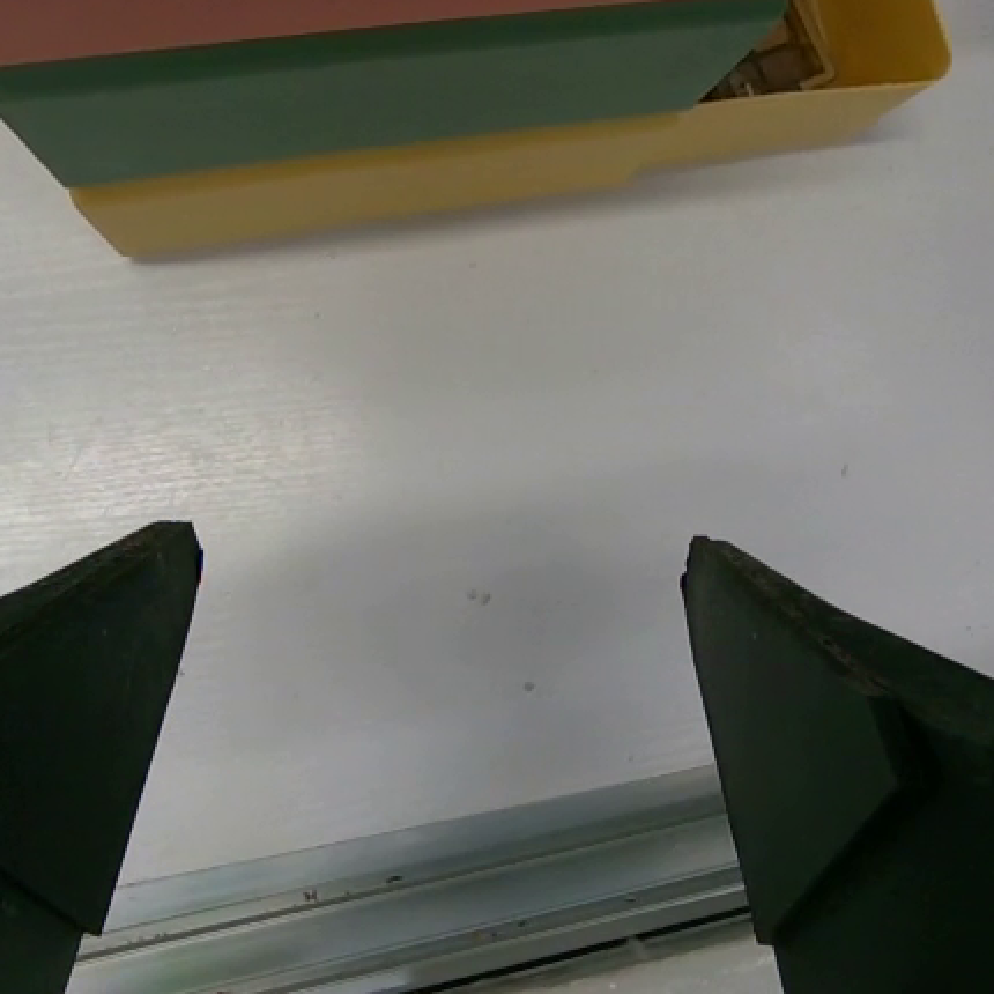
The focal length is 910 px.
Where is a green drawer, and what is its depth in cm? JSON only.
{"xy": [105, 119], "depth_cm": 21.6}
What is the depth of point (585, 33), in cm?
22.4
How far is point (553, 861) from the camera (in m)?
0.35
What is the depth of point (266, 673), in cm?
34.1
